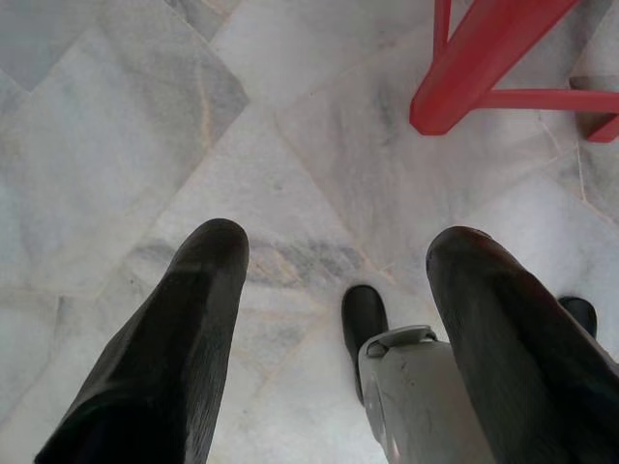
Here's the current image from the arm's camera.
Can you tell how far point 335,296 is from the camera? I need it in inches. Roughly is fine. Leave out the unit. 26
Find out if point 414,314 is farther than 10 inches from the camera Yes.
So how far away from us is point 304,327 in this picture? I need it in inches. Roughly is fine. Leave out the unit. 26
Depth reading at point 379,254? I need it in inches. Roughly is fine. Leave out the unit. 26
